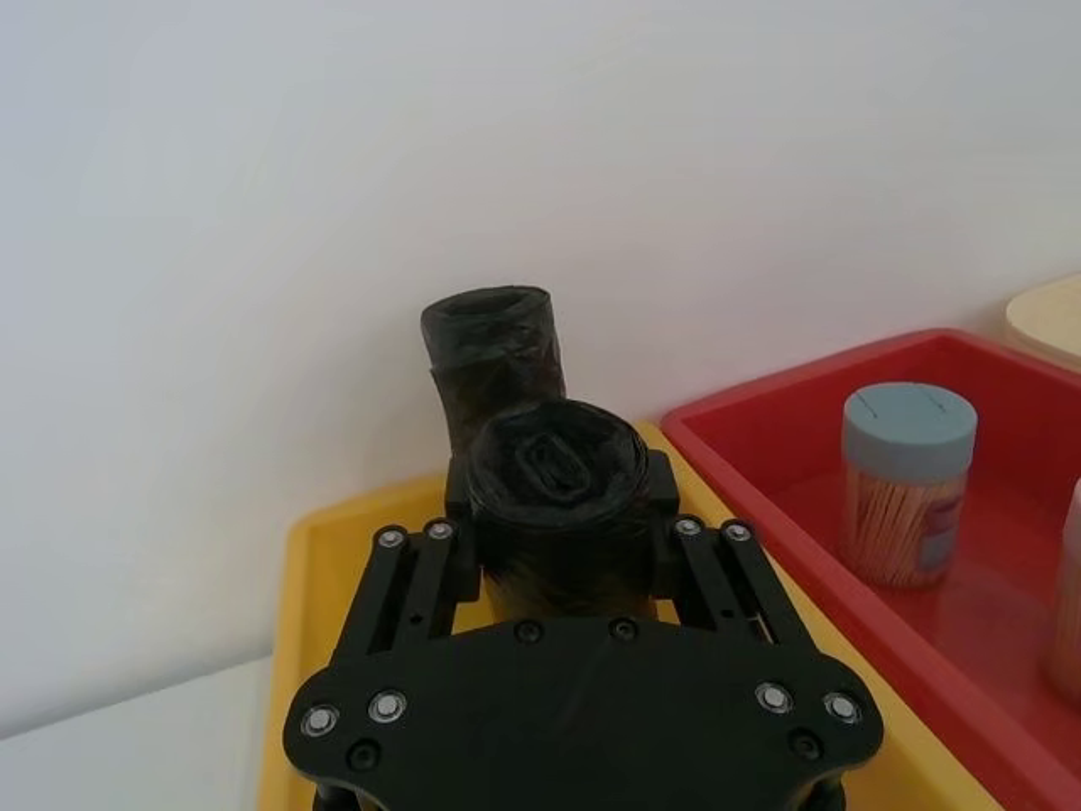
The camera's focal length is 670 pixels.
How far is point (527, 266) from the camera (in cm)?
29.1
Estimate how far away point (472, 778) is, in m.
0.093
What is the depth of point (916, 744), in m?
0.172
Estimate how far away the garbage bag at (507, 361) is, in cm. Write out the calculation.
True size ~ 4.6 cm
Edges: (435, 379), (558, 350)
Apparent size = sqrt((558 - 435)**2 + (379 - 350)**2) = 126 px
Depth = focal length * true size / apparent size = 670 * 4.6 / 126 = 24.5 cm
